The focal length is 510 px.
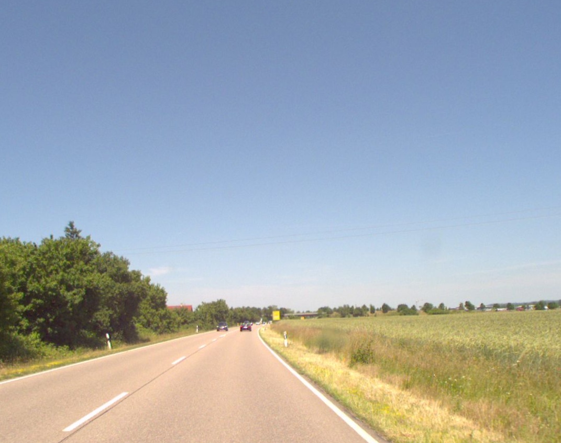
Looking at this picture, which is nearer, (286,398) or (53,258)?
(286,398)

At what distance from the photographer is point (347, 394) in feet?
32.2

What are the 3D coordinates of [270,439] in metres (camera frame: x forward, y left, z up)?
(6.16, 0.13, -2.75)

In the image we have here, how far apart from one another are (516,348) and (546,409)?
6213 mm

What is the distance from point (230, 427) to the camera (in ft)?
22.9

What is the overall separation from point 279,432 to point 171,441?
151cm

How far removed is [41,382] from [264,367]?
23.1 feet

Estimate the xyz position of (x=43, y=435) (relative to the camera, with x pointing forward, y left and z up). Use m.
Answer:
(6.28, 3.25, -2.86)

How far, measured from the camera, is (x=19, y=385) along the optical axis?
40.0 feet

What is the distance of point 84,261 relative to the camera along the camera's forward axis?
103 ft

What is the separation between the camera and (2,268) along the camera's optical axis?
19.4 metres

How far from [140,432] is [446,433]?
4203mm

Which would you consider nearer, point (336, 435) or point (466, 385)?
point (336, 435)

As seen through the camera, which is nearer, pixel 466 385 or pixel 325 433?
pixel 325 433

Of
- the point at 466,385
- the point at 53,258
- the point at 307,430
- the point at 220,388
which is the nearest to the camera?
the point at 307,430

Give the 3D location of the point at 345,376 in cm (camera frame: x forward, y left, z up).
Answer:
(1376, -178, -422)

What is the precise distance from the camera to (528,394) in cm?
964

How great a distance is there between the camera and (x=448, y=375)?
1292 centimetres

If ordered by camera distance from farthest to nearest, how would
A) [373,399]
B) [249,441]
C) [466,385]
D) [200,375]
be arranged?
[200,375] > [466,385] > [373,399] > [249,441]

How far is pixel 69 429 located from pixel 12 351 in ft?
62.8

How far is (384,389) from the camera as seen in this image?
11694 mm

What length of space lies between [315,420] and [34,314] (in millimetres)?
30132

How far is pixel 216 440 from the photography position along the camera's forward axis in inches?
241
